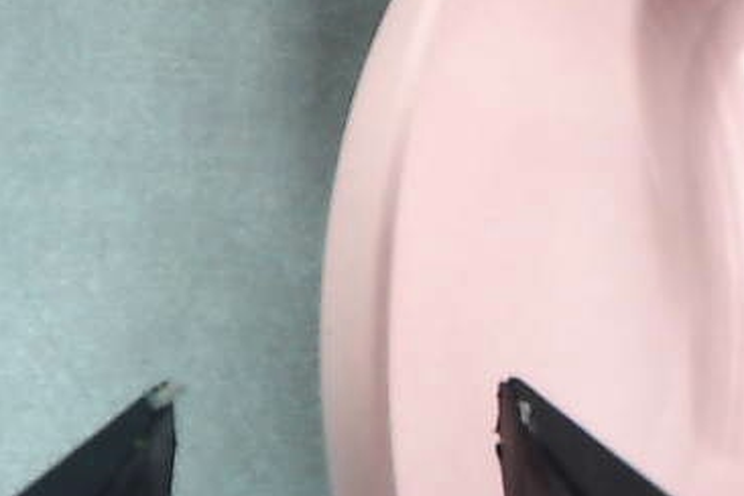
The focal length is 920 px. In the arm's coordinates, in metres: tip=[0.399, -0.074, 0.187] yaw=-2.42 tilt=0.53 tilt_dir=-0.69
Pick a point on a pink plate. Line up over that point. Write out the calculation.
Pink plate: pixel (586, 200)
Spot straight below the gripper: (344, 412)
Offset right in the image ≈ 0.050 m
Offset up in the image ≈ 0.043 m
Image right, in the arm's axes = (cos(yaw), sin(yaw)) = (cos(-2.42), sin(-2.42)) = (-0.751, -0.661)
Image up, in the arm's axes = (-sin(yaw), cos(yaw)) = (0.661, -0.751)
Move = offset right × image right + offset up × image up = 0.050 × (-0.751, -0.661) + 0.043 × (0.661, -0.751) = (-0.009, -0.065) m
New position = tip + move = (0.399, -0.074) + (-0.009, -0.065) = (0.390, -0.139) m
Distance to move = √((-0.009)² + (-0.065)²) = 0.066 m
Already lined up (within 0.02 m)? 0.066 ≥ 0.02, so no
